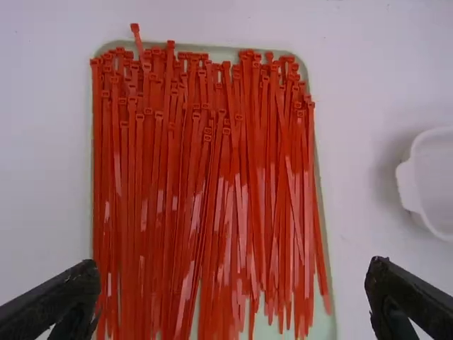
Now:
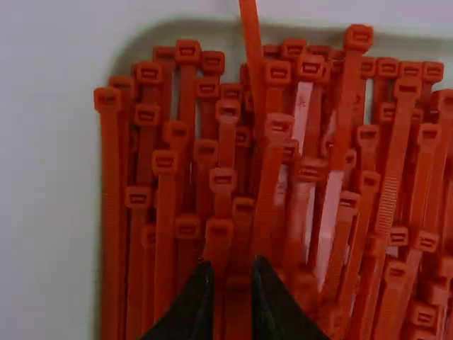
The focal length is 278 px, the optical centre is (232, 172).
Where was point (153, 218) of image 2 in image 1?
[111, 99]
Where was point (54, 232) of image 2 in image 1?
[73, 110]
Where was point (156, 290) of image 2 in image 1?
[112, 120]
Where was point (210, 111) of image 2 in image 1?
[128, 68]
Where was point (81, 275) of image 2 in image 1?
[84, 124]
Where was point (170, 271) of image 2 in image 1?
[117, 114]
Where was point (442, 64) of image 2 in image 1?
[207, 53]
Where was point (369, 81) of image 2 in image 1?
[184, 60]
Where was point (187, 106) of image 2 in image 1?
[120, 66]
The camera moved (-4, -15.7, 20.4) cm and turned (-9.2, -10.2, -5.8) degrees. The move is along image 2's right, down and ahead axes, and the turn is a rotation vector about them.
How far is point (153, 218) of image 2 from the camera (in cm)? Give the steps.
In image 1: (111, 99)
Lens distortion: small
With the camera's turn undone = (111, 99) rotated by (9.2, 10.2, 5.8) degrees = (171, 45)
Shift in y = 45 − 218 = -173 px
Pixels from centre = 45 − 172 = -127 px
Depth = (focal length × move down − pixels from centre × move ahead) ÷ shift = (278 × (-15.7) − (-127) × 20.4) ÷ (-173) = (-4364.6 − (-2590.8)) ÷ (-173) = -1773.8 ÷ (-173) = 10.3 cm
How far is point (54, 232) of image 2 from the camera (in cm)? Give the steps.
In image 1: (73, 110)
Lens distortion: small
With the camera's turn undone = (73, 110) rotated by (9.2, 10.2, 5.8) degrees = (136, 55)
Shift in y = 55 − 232 = -177 px
Pixels from centre = 55 − 172 = -117 px
Depth = (focal length × move down − pixels from centre × move ahead) ÷ shift = (278 × (-15.7) − (-117) × 20.4) ÷ (-177) = (-4364.6 − (-2386.8)) ÷ (-177) = -1977.8 ÷ (-177) = 11.2 cm
